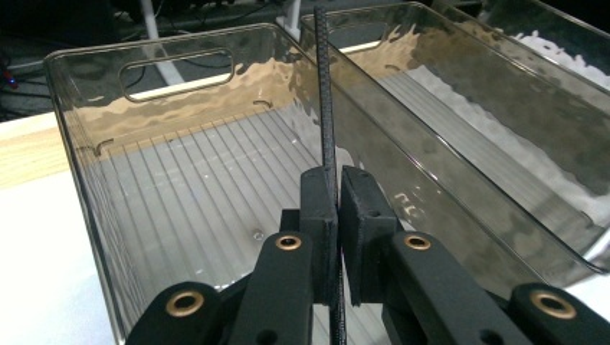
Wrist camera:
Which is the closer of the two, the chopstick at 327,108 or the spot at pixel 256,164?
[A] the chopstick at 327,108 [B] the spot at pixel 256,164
A
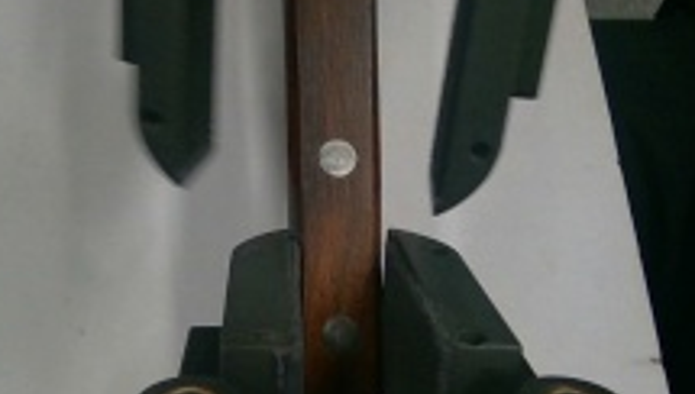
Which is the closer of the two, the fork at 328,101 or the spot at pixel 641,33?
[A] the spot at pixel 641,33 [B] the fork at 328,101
B
